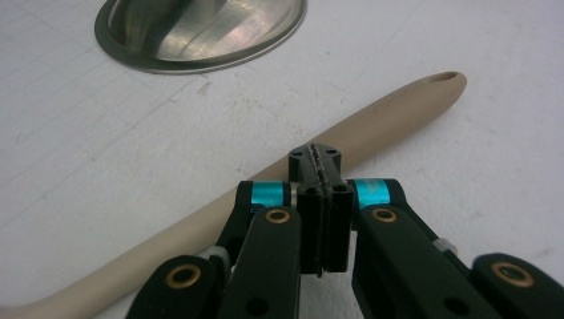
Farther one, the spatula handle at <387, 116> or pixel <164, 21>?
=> pixel <164, 21>
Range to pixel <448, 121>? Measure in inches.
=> 5.4 inches
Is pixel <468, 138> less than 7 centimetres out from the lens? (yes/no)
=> no
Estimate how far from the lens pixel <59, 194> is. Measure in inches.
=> 4.9 inches
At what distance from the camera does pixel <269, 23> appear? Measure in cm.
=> 18.6 centimetres
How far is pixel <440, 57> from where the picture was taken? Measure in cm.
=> 16.4 centimetres
